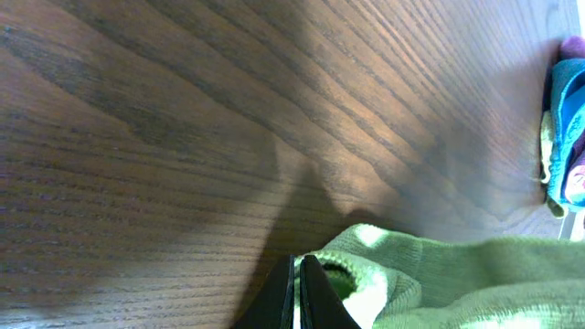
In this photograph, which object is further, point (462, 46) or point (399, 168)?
point (462, 46)

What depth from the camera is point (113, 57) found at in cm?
8.2

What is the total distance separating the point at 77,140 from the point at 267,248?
8.1cm

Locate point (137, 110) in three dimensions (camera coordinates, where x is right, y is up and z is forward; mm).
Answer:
(-47, 16, 88)

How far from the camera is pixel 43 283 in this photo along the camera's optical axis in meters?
0.081

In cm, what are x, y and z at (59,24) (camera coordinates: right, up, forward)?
(-5.9, 3.6, 7.4)

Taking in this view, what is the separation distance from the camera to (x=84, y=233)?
0.085 metres

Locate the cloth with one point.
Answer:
(440, 274)

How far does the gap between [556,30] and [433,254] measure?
398 mm

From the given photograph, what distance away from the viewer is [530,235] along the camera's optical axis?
48.5 cm

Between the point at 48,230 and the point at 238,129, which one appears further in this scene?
the point at 238,129

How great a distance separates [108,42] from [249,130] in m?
0.052

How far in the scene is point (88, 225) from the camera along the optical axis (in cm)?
8.5

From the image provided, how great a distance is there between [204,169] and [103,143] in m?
0.032

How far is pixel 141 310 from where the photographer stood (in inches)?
3.90

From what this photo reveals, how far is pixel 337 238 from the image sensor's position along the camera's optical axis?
0.157m

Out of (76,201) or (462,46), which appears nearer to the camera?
(76,201)

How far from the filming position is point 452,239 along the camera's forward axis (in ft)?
0.873
